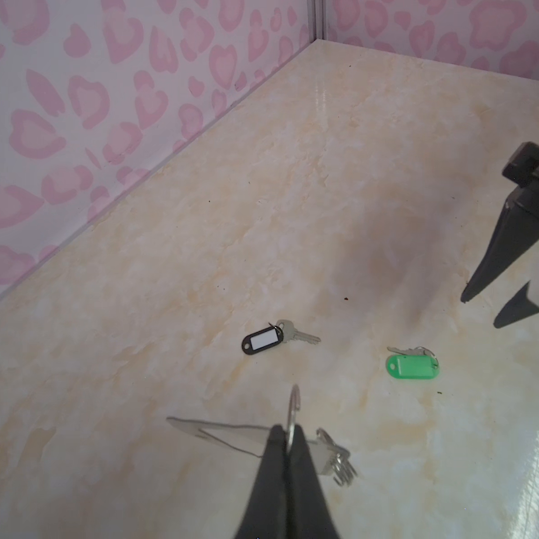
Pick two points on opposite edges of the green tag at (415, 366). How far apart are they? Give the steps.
Physical size ~ 5.0 cm
Edge pixels: (386, 366), (438, 366)
Size in the image = 438 - 386 = 52 px
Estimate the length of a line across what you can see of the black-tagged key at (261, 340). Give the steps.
Physical size ~ 4.9 cm
Edge pixels: (242, 350), (282, 330)
Size in the image = sqrt((282 - 242)**2 + (350 - 330)**2) = 45 px
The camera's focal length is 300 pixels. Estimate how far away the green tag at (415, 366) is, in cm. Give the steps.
Depth = focal length * physical size / size in the image = 300 * 5.0 / 52 = 28.8 cm
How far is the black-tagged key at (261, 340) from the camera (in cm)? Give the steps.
Depth = focal length * physical size / size in the image = 300 * 4.9 / 45 = 32.7 cm
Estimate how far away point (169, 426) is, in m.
0.309
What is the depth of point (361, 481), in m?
0.263
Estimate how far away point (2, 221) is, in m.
0.424
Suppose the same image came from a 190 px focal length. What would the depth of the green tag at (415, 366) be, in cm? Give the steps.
Depth = focal length * physical size / size in the image = 190 * 5.0 / 52 = 18.3 cm
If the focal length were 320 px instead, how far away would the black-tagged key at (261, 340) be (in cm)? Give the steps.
Depth = focal length * physical size / size in the image = 320 * 4.9 / 45 = 34.8 cm
